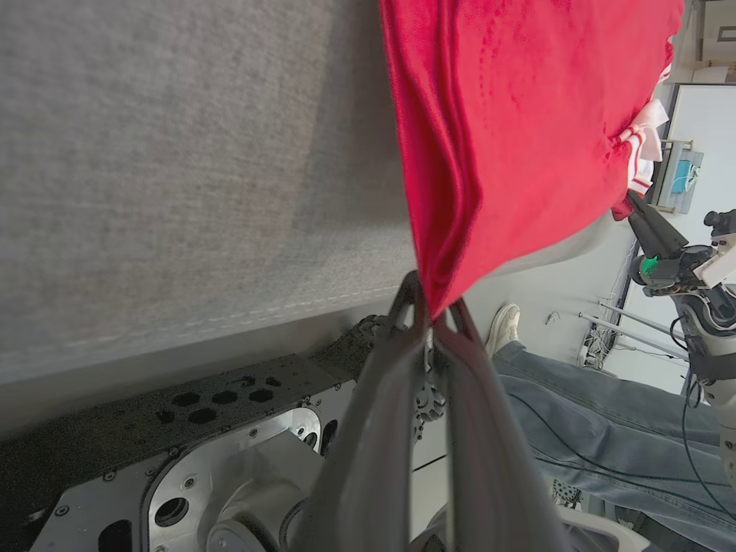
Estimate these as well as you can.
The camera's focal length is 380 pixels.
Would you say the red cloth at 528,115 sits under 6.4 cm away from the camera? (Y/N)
N

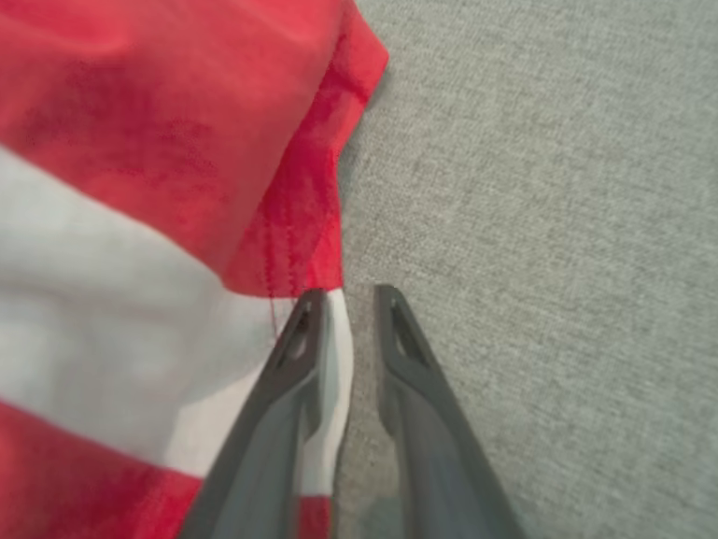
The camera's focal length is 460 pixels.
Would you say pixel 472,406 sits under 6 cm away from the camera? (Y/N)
N

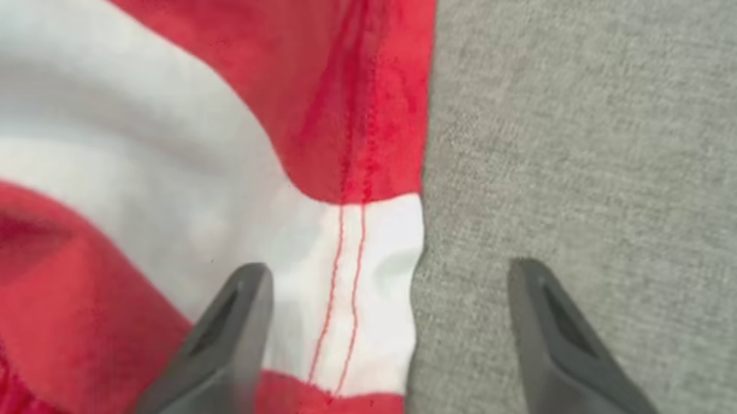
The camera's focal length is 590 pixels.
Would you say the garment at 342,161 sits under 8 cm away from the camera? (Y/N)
N

